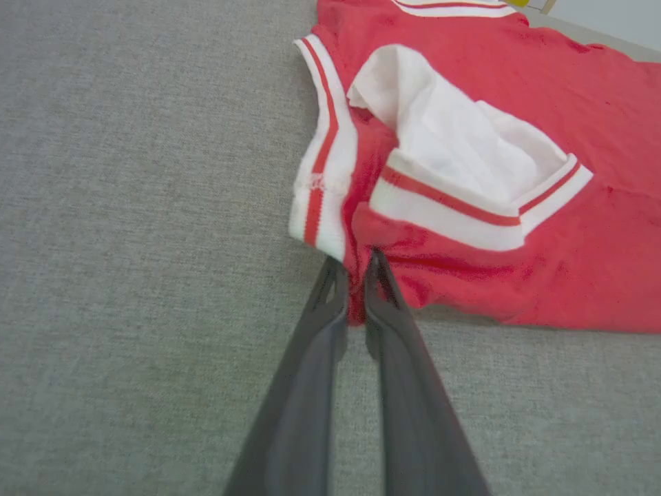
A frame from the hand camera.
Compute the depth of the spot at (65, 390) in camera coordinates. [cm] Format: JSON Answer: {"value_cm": 11.6}
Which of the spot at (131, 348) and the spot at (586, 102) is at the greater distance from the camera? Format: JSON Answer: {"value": "spot at (586, 102)"}
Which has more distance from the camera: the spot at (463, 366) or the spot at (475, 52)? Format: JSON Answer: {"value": "spot at (475, 52)"}
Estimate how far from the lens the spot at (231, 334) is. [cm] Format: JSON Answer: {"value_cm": 12.8}
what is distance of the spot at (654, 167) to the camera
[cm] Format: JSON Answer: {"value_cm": 19.4}
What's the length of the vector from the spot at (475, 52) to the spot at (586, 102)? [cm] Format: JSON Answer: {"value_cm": 8.4}
